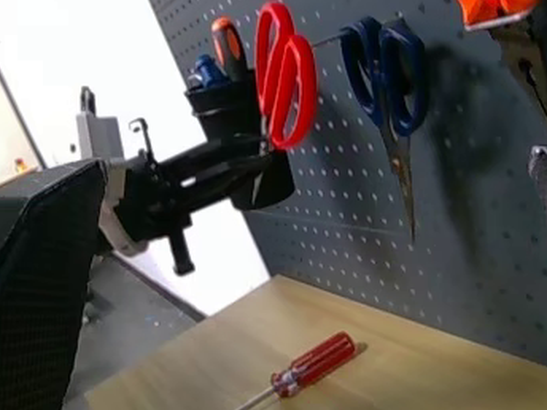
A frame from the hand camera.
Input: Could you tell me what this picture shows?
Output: A black gripper is near a dark pegboard with scissors and other tools on it, above a light wooden surface where a red-handled screwdriver lies.
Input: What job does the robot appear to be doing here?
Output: It seems to be handling a pair of scissors at a pegboard where tools are kept.
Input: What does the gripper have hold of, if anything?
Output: Red-handled scissors, it seems
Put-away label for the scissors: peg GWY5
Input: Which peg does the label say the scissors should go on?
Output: Peg GWY5
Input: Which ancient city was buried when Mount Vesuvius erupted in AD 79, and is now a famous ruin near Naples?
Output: Pompeii was buried by the eruption of Mount Vesuvius in AD 79.
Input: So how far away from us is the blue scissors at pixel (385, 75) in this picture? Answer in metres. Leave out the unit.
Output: 0.408
